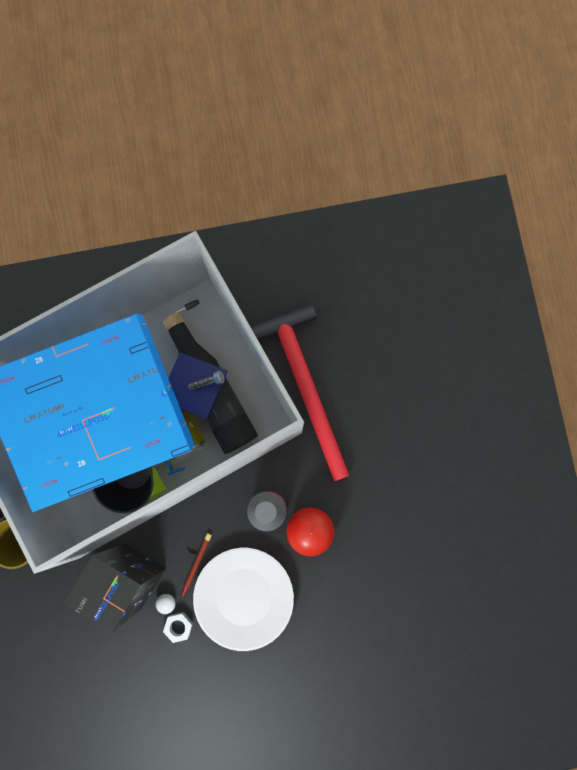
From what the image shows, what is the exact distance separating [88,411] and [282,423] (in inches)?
13.34

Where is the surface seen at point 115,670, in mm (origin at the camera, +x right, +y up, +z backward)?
(-267, -439, -1202)

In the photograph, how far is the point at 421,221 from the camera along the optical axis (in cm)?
129.3

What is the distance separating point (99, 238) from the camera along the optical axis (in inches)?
86.75

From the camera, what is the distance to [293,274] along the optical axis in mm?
1282

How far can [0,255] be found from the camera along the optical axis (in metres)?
2.198

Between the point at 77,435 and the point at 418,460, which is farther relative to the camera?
the point at 418,460

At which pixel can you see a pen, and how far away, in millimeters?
[196,563], 1214 millimeters

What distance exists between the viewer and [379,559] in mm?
1222

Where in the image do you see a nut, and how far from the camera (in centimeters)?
(171, 633), 119.2 centimeters

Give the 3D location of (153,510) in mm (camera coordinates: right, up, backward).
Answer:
(-190, -178, -1100)

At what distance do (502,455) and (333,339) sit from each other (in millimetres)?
327

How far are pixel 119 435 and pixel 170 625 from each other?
1.161 feet

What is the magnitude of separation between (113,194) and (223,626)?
1.425m

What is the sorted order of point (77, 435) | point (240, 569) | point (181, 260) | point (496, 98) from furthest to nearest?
point (496, 98) > point (240, 569) > point (181, 260) > point (77, 435)

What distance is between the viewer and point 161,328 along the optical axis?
49.91 inches

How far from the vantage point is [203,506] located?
4.047 feet

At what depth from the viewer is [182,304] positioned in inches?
50.11

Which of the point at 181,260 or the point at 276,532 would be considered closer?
the point at 181,260
